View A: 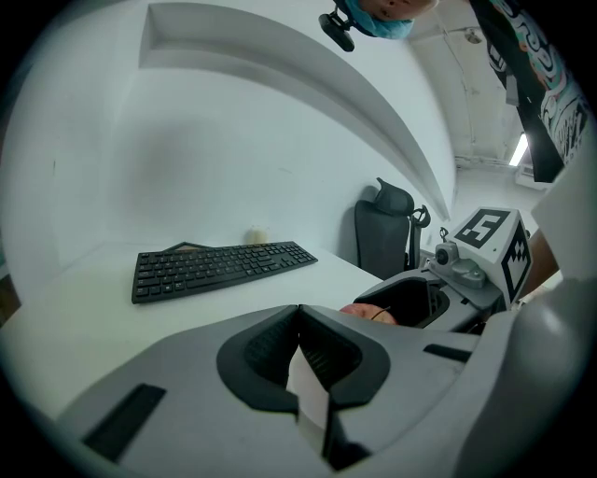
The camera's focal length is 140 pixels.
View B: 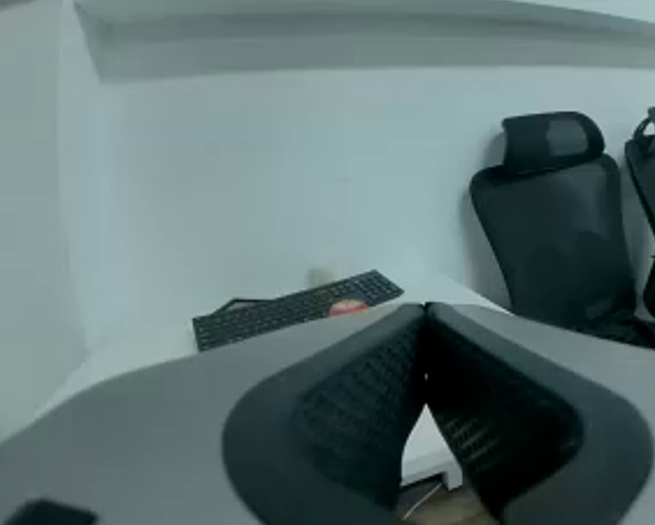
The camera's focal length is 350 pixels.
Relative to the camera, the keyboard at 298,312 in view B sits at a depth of 80.0 cm.
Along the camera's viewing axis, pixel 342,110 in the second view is 87.3 cm out.
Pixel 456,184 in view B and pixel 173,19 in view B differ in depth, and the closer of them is pixel 173,19 in view B.
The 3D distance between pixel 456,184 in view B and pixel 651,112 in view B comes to 80.6 cm.
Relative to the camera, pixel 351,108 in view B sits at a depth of 87.2 cm.
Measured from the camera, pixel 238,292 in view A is 23.9 cm away.
